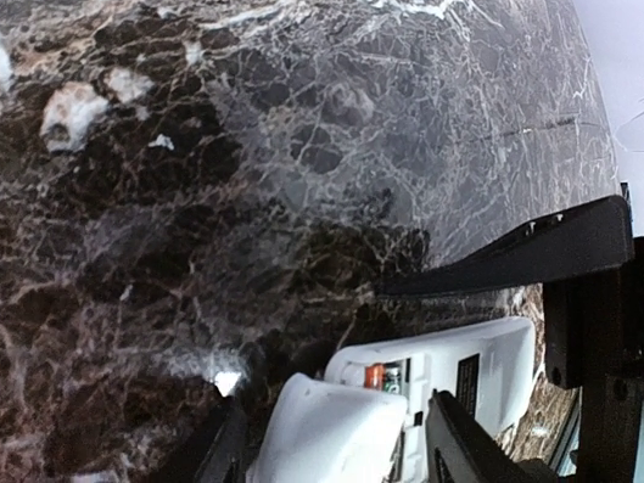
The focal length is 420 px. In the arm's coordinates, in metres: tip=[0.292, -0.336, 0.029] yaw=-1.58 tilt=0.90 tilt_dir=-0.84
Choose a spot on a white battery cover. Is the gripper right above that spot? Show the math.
White battery cover: pixel (325, 434)
Spot straight below the gripper: (319, 407)
Gap right in the image ≈ 0.000 m
Gap up in the image ≈ -0.008 m
Image right, in the arm's axes = (cos(yaw), sin(yaw)) = (cos(-1.58), sin(-1.58)) = (-0.009, -1.000)
Image up, in the arm's axes = (-sin(yaw), cos(yaw)) = (1.000, -0.009)
Move = gap right × image right + gap up × image up = 0.000 × (-0.009, -1.000) + (-0.008) × (1.000, -0.009) = (-0.008, 0.000) m
Target = tip + move = (0.292, -0.336) + (-0.008, 0.000) = (0.284, -0.336) m
Distance to move = √((-0.008)² + 0.000²) = 0.008 m
Lined up (within 0.02 m)? 0.008 < 0.02, so yes
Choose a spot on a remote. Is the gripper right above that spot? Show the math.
Remote: pixel (483, 369)
Spot straight below the gripper: (319, 407)
Gap right in the image ≈ 0.085 m
Gap up in the image ≈ -0.011 m (measured in the arm's xy plane; from this camera angle, the point appears above the landing spot)
Image right, in the arm's axes = (cos(yaw), sin(yaw)) = (cos(-1.58), sin(-1.58)) = (-0.009, -1.000)
Image up, in the arm's axes = (-sin(yaw), cos(yaw)) = (1.000, -0.009)
Move = gap right × image right + gap up × image up = 0.085 × (-0.009, -1.000) + (-0.011) × (1.000, -0.009) = (-0.012, -0.085) m
Target = tip + move = (0.292, -0.336) + (-0.012, -0.085) = (0.280, -0.421) m
Distance to move = √((-0.012)² + (-0.085)²) = 0.086 m
Lined up (within 0.02 m)? 0.086 ≥ 0.02, so no
